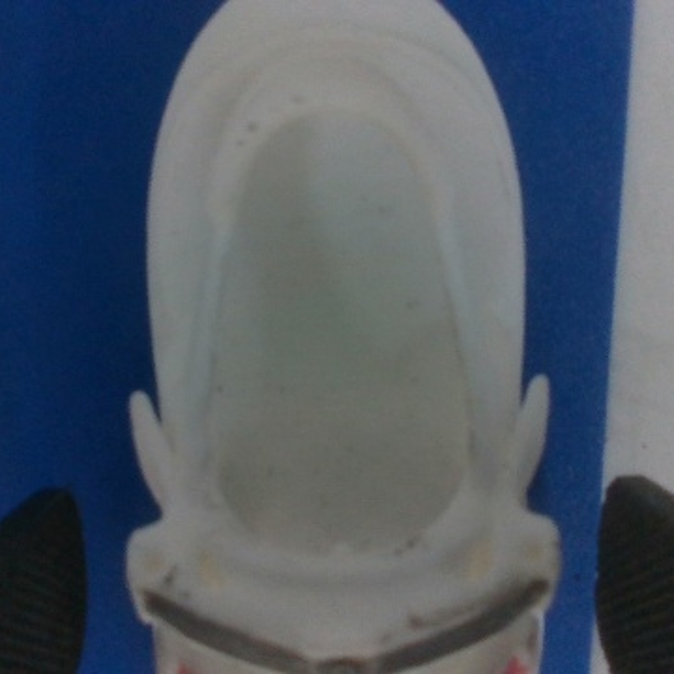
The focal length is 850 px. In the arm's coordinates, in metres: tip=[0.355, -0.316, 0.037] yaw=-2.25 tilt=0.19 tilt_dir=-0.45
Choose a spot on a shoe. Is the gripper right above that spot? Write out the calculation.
Shoe: at (339, 337)
Where the gripper would land: (347, 505)
Gap right in the image ≈ -0.001 m
Gap up in the image ≈ 0.026 m
Image right, in the arm's axes = (cos(yaw), sin(yaw)) = (cos(-2.25), sin(-2.25)) = (-0.628, -0.778)
Image up, in the arm's axes = (-sin(yaw), cos(yaw)) = (0.778, -0.628)
Move = gap right · image right + gap up · image up = -0.001 · (-0.628, -0.778) + 0.026 · (0.778, -0.628) = (0.021, -0.016) m
New position = tip + move = (0.355, -0.316) + (0.021, -0.016) = (0.376, -0.332) m
Distance to move = √(0.021² + (-0.016)²) = 0.026 m
Lined up (within 0.02 m)? 0.026 ≥ 0.02, so no
